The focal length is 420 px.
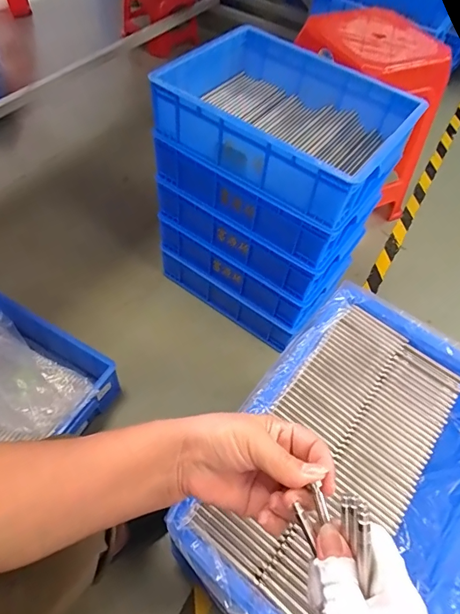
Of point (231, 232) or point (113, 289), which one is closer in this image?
point (231, 232)

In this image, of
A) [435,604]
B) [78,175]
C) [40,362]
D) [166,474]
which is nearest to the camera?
[166,474]

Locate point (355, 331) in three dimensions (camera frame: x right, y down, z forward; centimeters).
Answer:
(17.4, 3.4, 57.4)

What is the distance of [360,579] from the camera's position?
0.261 meters

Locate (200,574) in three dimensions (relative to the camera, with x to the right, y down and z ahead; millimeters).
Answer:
(-28, 254, 395)

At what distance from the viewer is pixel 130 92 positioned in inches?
60.17

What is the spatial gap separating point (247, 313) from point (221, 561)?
24.99 inches

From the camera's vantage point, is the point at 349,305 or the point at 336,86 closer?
the point at 349,305

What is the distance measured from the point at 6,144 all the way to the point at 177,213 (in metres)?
0.767

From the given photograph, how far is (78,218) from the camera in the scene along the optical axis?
1181mm

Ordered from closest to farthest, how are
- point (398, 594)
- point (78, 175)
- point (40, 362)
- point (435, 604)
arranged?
1. point (398, 594)
2. point (435, 604)
3. point (40, 362)
4. point (78, 175)

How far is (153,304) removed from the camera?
1044 millimetres

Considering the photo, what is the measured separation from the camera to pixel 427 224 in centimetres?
143.9

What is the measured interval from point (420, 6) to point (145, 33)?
0.990 m

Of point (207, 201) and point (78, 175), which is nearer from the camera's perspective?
point (207, 201)

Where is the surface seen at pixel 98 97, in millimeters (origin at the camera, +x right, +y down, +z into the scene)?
(-458, -731, 1450)

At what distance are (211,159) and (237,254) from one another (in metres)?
0.213

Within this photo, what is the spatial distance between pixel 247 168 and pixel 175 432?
519 mm

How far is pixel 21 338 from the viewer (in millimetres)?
852

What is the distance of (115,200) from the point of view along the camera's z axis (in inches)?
47.06

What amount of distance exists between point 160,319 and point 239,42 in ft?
2.054

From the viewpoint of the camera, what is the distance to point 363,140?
0.808 meters

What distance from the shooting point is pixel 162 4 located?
5.675 feet
